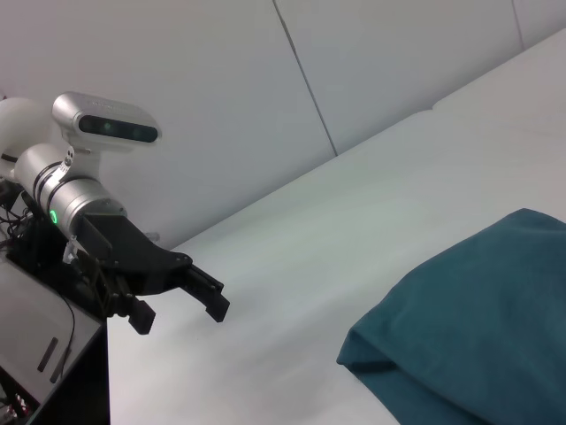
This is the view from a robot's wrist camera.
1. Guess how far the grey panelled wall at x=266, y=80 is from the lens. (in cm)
81.2 centimetres
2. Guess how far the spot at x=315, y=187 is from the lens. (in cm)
81.0 centimetres
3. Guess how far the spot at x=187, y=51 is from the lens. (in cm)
76.5 centimetres
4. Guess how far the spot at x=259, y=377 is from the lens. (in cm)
50.5 centimetres
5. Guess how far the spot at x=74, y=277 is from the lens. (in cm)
162.8 centimetres
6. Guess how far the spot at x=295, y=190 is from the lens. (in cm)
83.1 centimetres
